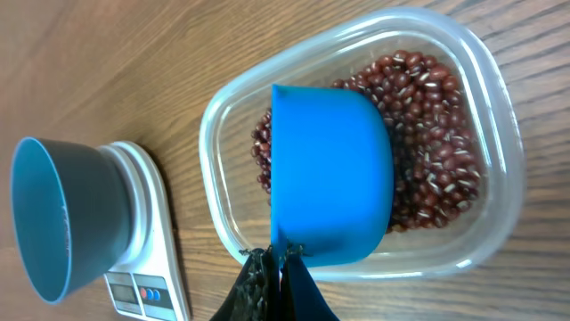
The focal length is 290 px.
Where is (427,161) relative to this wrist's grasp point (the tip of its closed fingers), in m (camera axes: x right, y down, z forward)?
(0.072, -0.033, 0.048)

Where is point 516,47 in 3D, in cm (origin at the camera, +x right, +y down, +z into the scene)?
(12.4, -5.9, 15.2)

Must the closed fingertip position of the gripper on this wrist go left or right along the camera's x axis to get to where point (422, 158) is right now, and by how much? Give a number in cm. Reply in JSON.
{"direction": "right", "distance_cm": 7.0}

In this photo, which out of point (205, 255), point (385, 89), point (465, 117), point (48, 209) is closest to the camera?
point (465, 117)

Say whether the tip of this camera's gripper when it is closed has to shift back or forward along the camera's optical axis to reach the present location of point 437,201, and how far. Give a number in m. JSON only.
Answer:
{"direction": "forward", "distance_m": 0.045}

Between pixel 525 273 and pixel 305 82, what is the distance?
15.9 centimetres

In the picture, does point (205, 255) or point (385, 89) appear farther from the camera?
point (205, 255)

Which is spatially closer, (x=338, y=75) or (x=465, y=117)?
(x=465, y=117)

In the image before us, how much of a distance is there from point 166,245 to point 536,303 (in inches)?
12.01

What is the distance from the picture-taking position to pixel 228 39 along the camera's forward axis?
0.266 metres

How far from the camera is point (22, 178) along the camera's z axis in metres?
0.328

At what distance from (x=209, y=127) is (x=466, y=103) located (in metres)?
0.139

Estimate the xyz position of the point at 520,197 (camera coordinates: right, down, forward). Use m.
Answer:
(0.129, 0.021, 0.155)

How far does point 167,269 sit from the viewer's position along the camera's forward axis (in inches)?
12.13

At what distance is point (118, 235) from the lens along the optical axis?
286 mm

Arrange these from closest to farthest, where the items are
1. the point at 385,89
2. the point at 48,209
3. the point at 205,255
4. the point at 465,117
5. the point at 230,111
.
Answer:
the point at 465,117 < the point at 385,89 < the point at 230,111 < the point at 205,255 < the point at 48,209

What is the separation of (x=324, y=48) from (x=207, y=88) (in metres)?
0.175

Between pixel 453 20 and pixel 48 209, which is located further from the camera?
pixel 48 209

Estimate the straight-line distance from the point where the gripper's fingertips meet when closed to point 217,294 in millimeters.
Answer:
237

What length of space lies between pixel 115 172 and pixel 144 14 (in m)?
0.188

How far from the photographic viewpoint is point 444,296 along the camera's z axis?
179mm

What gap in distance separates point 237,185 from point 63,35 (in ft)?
1.443

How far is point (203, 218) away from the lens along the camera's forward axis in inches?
11.84

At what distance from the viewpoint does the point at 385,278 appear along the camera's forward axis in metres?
0.195

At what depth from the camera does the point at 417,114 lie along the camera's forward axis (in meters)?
0.143

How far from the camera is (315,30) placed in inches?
8.50

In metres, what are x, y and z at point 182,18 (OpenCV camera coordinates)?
(-0.105, -0.147, 0.300)
